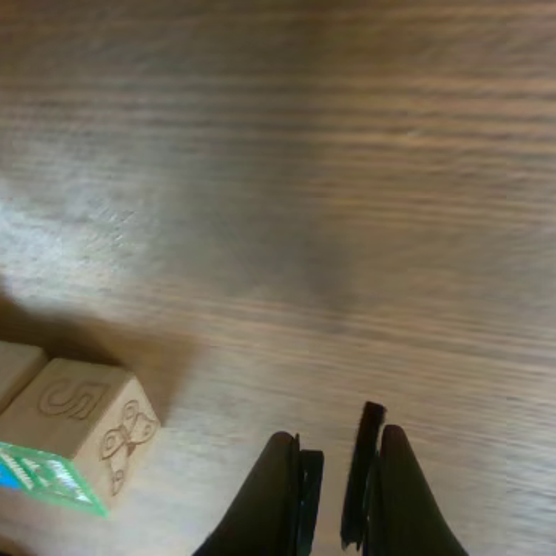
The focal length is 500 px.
Give the depth of the cube located at column 70, row 437 relative to the camera. (Unit: inches)
=> 5 inches
For the cube located at column 70, row 437, is its width over 2 inches?
=> no
